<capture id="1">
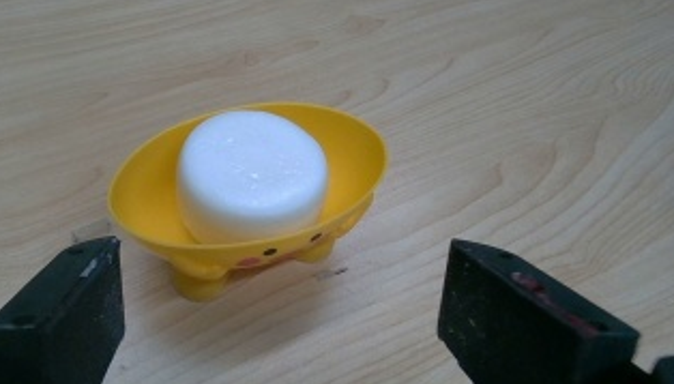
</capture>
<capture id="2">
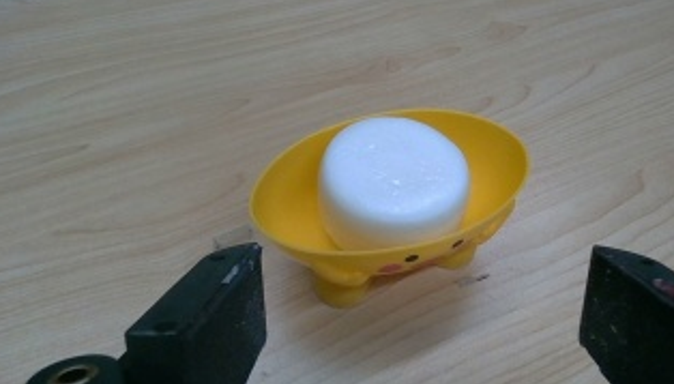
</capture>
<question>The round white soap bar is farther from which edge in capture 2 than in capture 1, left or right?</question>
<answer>left</answer>
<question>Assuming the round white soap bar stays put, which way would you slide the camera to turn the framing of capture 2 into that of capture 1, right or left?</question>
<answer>right</answer>
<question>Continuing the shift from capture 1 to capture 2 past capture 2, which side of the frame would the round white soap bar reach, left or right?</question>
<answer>right</answer>
